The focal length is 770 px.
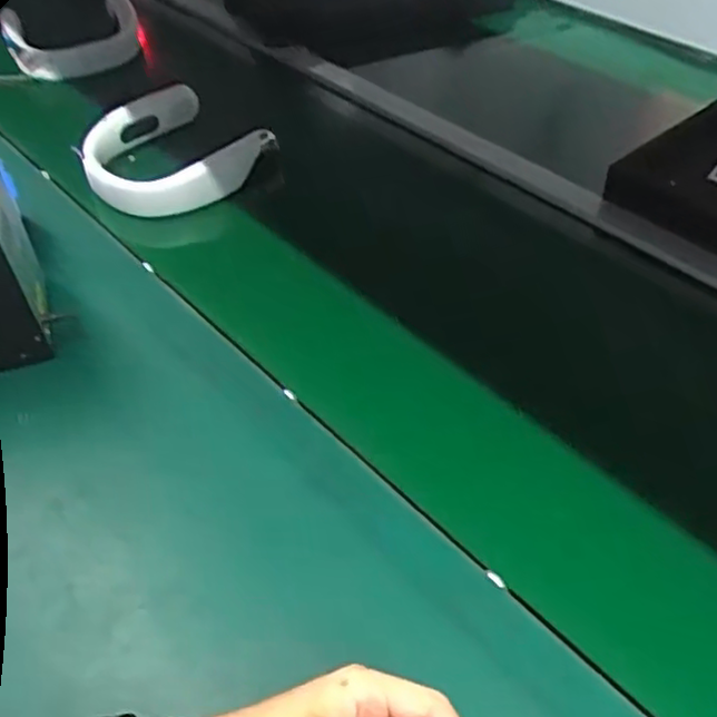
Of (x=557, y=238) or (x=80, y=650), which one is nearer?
(x=80, y=650)

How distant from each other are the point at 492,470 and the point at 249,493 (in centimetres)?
23.3

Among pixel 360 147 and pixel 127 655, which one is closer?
pixel 127 655

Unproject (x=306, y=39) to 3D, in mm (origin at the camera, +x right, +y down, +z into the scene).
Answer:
(-95, -584, 1408)

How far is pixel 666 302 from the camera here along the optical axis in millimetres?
1045

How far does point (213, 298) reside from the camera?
2.679 ft

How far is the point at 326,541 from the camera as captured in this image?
59.3cm

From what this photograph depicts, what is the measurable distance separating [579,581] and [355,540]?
26.3 centimetres

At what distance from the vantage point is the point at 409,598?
1.813 feet

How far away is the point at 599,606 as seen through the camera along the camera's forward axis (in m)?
0.721

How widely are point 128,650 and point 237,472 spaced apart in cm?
16.1

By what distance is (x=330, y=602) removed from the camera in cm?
56.3

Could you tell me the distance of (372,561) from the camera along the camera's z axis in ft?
1.889

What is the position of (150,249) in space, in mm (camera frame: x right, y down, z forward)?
(-241, -126, 892)

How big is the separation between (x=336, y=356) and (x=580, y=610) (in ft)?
1.098

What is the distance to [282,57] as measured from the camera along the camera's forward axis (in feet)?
3.732

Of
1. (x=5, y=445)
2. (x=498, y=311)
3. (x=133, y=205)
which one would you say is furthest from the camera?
(x=498, y=311)

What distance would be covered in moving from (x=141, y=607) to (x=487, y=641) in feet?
0.826

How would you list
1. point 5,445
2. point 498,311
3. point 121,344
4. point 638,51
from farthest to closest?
point 638,51, point 498,311, point 121,344, point 5,445

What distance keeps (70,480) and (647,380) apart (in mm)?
820

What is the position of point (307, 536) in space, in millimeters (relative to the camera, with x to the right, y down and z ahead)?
(-39, 138, 600)

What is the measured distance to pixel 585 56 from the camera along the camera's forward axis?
4.499 feet

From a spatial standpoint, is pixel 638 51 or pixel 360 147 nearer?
pixel 360 147
